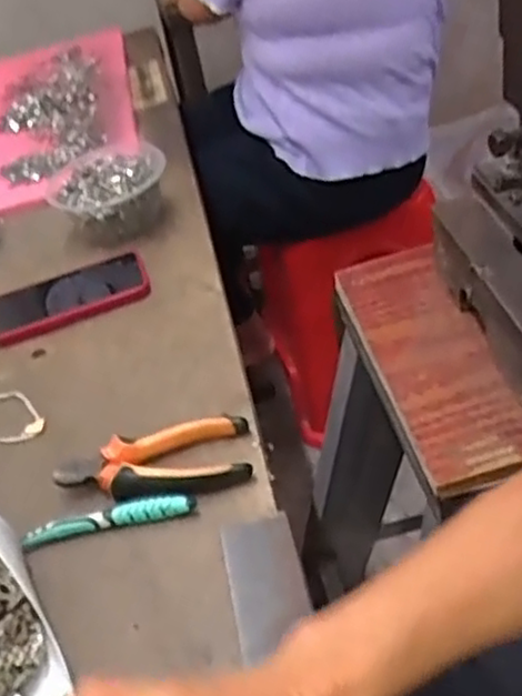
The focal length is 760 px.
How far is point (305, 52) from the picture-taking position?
114.0cm

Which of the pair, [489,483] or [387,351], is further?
[387,351]

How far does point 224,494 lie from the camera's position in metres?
0.563

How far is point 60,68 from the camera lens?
1.303 meters

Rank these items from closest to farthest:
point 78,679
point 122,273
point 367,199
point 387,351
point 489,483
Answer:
point 78,679 < point 489,483 < point 387,351 < point 122,273 < point 367,199

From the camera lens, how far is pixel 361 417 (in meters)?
0.954

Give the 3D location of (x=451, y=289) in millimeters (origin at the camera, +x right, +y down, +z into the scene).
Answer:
(183, -56, 727)

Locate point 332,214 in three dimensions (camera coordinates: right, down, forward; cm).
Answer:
(11.5, -21.3, 122.1)

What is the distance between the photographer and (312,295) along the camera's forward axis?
54.82 inches

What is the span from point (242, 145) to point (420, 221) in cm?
31.6

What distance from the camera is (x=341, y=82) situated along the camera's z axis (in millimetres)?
1118

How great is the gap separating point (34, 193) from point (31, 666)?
2.137 ft

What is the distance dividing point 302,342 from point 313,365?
50 millimetres

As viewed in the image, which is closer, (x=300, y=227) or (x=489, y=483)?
(x=489, y=483)

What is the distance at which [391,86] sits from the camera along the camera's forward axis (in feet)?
3.665

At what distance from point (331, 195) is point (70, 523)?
787mm

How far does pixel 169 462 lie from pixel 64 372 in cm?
18.9

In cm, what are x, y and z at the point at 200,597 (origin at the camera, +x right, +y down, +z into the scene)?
(-4.1, 16.8, 50.7)

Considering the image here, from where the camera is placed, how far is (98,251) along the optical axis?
2.850 ft

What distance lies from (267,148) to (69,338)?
23.01 inches

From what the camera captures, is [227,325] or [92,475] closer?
[92,475]

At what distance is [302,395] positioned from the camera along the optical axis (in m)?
1.511

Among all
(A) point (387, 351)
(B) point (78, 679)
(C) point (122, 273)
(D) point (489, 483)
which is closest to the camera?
(B) point (78, 679)
